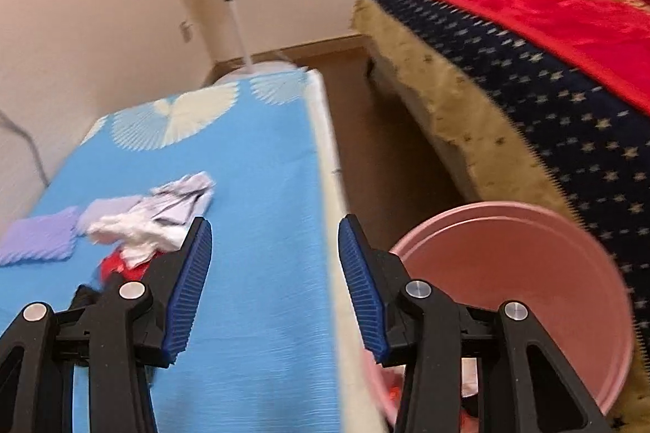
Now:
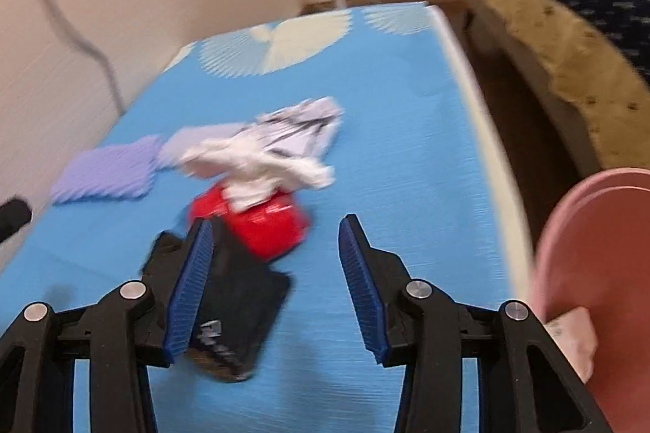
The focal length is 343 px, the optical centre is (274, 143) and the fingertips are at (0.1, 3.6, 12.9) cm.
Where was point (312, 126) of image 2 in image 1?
[191, 196]
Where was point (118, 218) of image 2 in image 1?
[50, 276]
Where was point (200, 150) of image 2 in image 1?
[100, 224]
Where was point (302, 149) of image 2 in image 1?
[184, 216]
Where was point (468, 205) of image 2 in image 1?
[304, 254]
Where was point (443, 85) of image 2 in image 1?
[303, 152]
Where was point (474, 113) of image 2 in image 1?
[326, 173]
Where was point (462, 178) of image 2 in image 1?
[303, 232]
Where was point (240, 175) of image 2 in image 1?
[131, 241]
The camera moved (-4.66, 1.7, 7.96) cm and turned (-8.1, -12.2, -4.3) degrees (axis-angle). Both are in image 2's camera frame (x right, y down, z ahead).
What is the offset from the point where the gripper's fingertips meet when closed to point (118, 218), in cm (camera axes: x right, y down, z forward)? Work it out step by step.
Match in image 1: (50, 276)
Lens distortion: too large to triangulate
Estimated depth ~ 30.5 cm
Right of the camera ~ -15.2 cm
Down from the camera ~ 7.3 cm
From the fingertips = (right, down, depth) - fingertips = (-15.2, 7.3, 30.5) - (0.1, 3.6, 12.9) = (-15.3, 3.7, 17.6) cm
Between the fingers? no
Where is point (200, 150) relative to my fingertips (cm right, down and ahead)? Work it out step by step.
Match in image 1: (100, 224)
Lens distortion: too large to triangulate
Estimated depth ~ 22.0 cm
Right of the camera = (x - centre x) * depth / focal length = (200 - 274) * 22.0 / 343 = -4.7 cm
Down from the camera = (y - centre y) * depth / focal length = (150 - 143) * 22.0 / 343 = 0.4 cm
From the fingertips = (right, down, depth) - fingertips = (-4.7, 0.4, 22.0) - (0.1, 3.6, 12.9) = (-4.8, -3.2, 9.1) cm
Between the fingers? no
